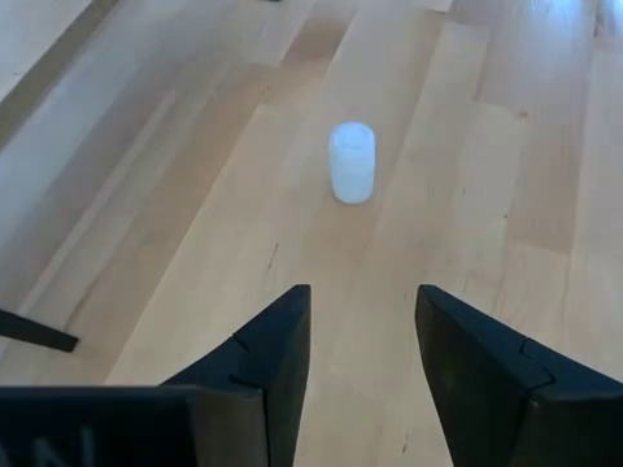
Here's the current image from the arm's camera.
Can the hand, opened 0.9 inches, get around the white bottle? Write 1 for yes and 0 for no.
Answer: 0
